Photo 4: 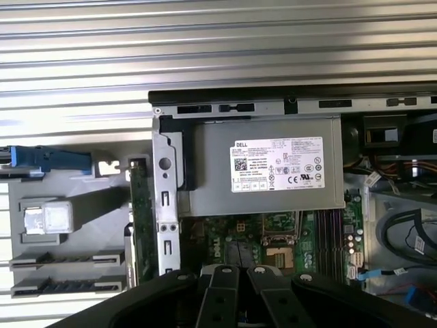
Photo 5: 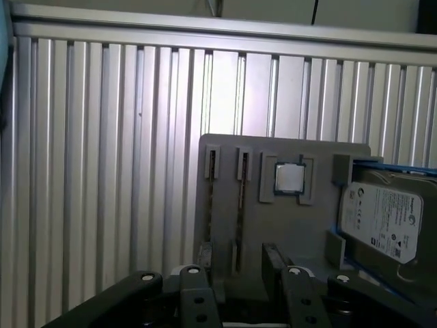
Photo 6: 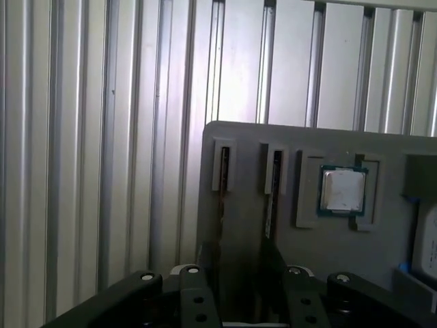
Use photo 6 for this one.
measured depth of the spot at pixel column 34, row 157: 205 mm
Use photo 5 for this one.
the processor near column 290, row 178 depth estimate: 306 mm
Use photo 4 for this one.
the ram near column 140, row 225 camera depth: 314 mm
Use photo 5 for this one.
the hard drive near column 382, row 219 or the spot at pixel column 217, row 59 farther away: the spot at pixel column 217, row 59
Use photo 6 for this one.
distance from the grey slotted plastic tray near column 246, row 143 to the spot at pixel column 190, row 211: 68 mm
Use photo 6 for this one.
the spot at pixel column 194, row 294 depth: 91 mm
